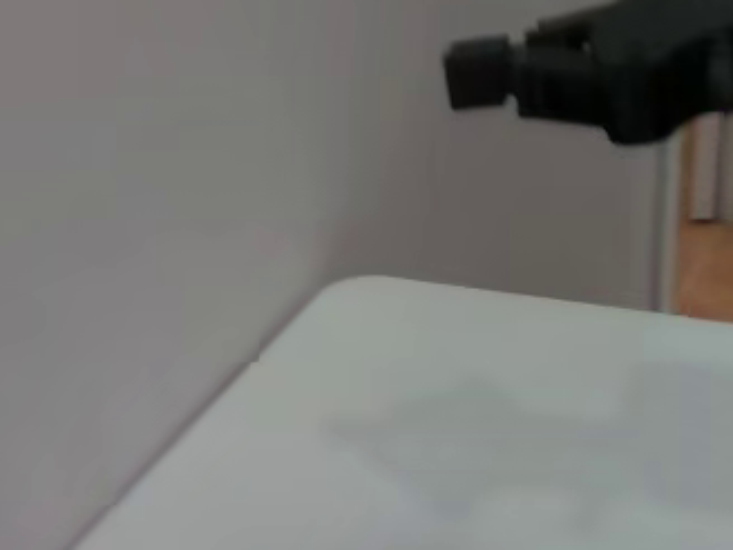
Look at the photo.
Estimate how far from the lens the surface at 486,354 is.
695 mm.
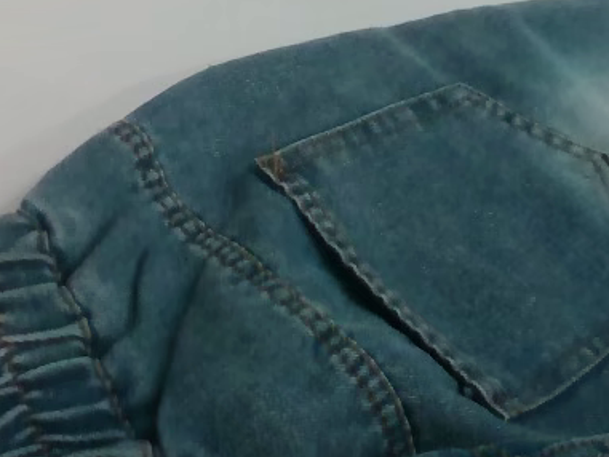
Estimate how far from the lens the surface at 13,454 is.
267 mm.
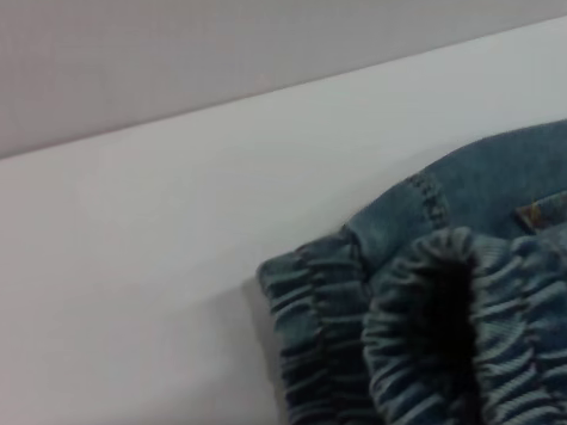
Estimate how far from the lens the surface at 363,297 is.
308 mm.
